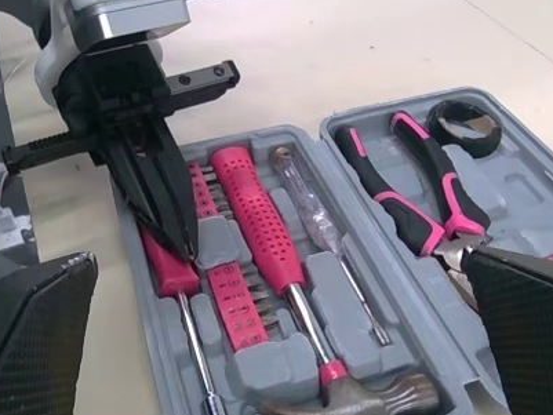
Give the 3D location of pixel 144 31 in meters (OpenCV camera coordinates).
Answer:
(-0.052, -0.069, 0.210)

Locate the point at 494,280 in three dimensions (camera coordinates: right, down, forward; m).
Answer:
(0.036, 0.012, 0.095)

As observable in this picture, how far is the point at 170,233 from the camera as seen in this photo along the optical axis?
0.255m

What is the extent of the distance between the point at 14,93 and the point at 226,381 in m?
0.272

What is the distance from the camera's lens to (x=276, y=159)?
0.326m

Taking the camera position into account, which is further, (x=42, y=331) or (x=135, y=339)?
(x=135, y=339)

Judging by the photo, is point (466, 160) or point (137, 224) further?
point (466, 160)

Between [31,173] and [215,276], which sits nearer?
[215,276]

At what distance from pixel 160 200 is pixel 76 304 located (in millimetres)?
172

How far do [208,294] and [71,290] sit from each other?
177 mm

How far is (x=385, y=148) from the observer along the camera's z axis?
34.1 centimetres

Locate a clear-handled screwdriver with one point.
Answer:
(306, 195)

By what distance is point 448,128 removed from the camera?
343mm

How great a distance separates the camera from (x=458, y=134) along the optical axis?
0.341 meters

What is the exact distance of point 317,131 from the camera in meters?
0.368

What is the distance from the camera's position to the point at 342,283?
0.866ft

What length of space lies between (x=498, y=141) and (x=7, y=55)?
0.356 meters

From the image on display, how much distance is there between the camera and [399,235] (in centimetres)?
29.1

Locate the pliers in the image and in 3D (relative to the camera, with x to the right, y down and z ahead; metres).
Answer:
(451,196), at (0.092, -0.005, 0.299)
